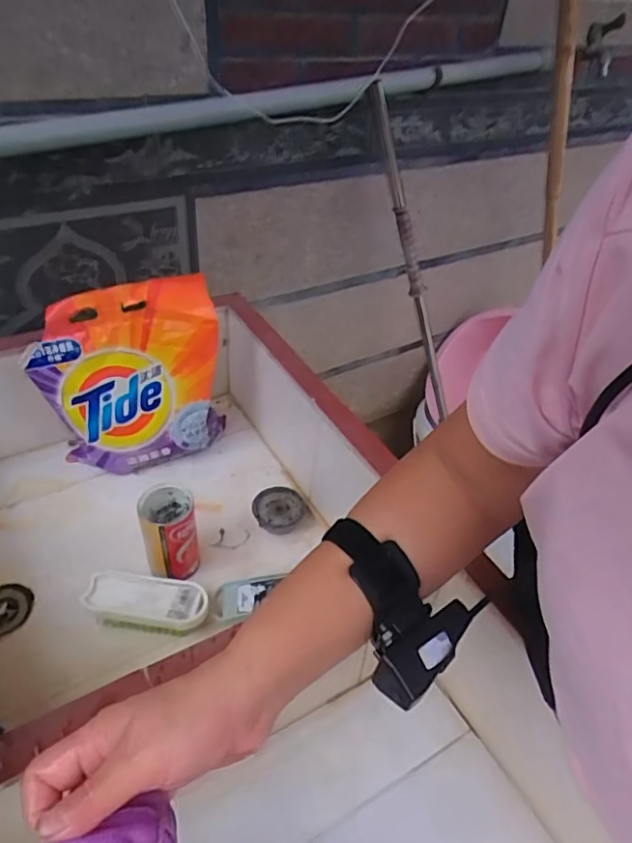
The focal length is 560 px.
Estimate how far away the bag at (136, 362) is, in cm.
79.5
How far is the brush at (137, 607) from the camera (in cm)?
66.8
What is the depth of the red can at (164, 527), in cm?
70.5
